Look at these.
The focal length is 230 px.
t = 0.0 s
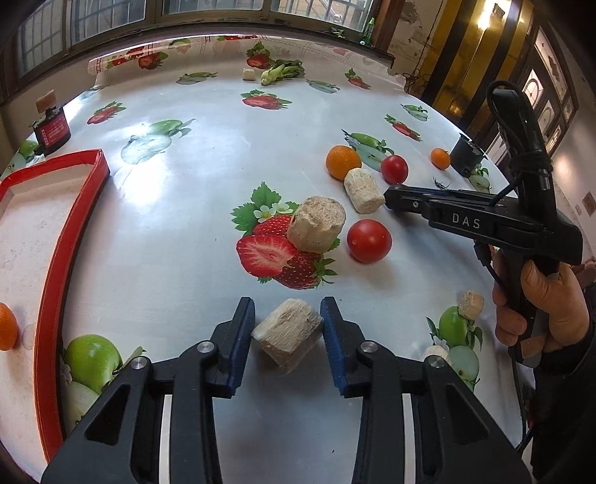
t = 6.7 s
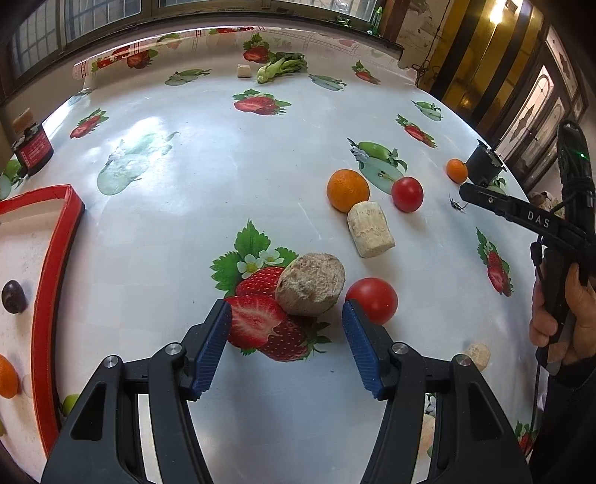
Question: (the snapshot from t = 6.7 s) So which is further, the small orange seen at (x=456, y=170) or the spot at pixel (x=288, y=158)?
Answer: The small orange seen at (x=456, y=170).

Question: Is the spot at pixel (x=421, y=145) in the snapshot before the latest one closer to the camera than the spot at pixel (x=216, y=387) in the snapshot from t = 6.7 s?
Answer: No.

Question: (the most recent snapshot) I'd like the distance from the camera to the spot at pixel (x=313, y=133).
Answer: 239 mm.

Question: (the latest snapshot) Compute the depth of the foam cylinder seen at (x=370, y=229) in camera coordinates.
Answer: 149 mm.

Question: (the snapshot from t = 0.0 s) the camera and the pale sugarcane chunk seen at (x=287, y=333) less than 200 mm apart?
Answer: Yes.

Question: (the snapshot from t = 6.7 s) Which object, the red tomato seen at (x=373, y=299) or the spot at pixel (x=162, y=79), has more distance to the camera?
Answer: The spot at pixel (x=162, y=79).

